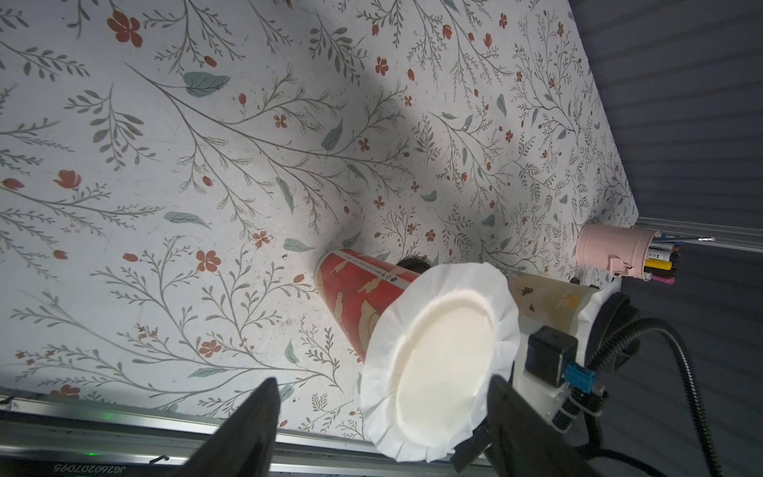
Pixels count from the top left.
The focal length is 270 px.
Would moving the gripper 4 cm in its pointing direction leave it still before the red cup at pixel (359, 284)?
Yes
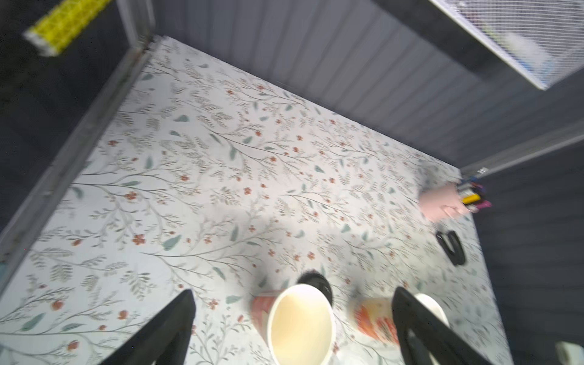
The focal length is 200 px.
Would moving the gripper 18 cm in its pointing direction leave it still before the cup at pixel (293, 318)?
No
